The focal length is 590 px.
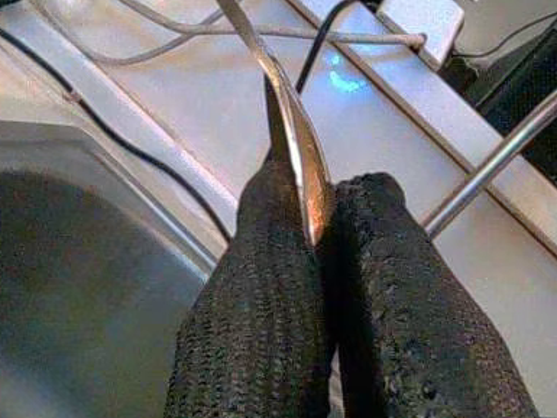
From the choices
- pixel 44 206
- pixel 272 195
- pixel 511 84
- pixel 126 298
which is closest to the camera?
pixel 272 195

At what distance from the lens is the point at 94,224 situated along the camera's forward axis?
0.410m

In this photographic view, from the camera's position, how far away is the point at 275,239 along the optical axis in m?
0.075

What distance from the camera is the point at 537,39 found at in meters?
0.599

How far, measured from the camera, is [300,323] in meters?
0.065

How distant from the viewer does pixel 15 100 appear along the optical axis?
0.408 m

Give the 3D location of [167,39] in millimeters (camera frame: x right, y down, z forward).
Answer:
(-100, -152, 507)

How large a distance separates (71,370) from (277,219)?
1.338 ft

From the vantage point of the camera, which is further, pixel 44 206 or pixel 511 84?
pixel 511 84

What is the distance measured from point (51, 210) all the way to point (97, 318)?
9.5cm

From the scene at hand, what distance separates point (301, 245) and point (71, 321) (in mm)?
393

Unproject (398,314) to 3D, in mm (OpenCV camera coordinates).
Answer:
(13, 11, 64)

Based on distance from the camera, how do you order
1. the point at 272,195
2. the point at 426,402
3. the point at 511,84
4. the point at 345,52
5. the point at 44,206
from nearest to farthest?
the point at 426,402 → the point at 272,195 → the point at 44,206 → the point at 345,52 → the point at 511,84

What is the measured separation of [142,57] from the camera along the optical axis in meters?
0.510

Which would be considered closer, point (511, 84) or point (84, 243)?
point (84, 243)

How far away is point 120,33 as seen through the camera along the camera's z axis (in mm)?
518

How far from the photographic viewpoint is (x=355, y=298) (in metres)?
0.070

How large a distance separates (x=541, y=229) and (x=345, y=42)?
0.232 metres

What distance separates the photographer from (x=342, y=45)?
1.594ft

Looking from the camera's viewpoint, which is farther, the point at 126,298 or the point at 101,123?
the point at 101,123

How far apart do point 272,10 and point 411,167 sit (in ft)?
0.615

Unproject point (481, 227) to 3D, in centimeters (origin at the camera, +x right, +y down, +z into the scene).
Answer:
(18.1, 1.6, 52.0)

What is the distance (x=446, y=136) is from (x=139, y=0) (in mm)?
298
